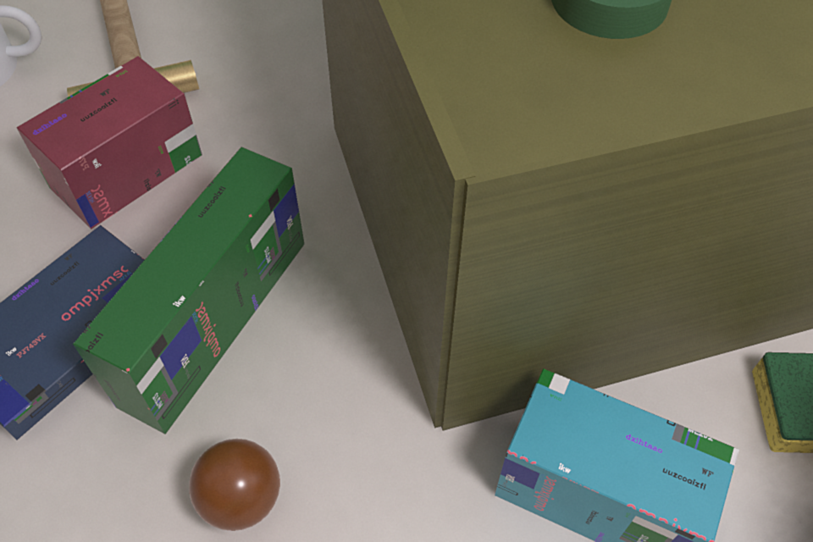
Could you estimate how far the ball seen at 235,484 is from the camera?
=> 0.502 m
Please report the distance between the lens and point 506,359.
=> 0.515 m
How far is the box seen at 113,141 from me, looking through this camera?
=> 0.635 m
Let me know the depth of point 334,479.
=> 0.560 m
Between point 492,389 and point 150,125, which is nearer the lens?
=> point 492,389
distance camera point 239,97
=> 0.760 m
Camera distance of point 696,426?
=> 0.583 m
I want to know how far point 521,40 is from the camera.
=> 0.411 m
